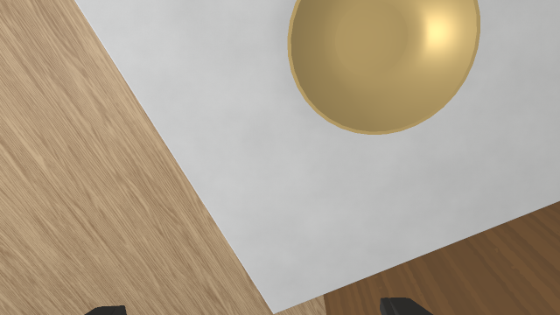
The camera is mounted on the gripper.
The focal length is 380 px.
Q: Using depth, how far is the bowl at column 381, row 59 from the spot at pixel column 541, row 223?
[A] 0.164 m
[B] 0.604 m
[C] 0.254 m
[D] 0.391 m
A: [B]
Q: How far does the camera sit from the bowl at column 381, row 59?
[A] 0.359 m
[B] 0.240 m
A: [A]
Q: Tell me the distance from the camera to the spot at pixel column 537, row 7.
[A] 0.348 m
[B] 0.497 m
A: [A]
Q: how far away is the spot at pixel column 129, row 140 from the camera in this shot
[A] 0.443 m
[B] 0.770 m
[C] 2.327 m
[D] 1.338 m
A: [D]
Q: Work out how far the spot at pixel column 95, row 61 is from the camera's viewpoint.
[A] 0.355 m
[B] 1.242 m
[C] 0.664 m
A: [B]
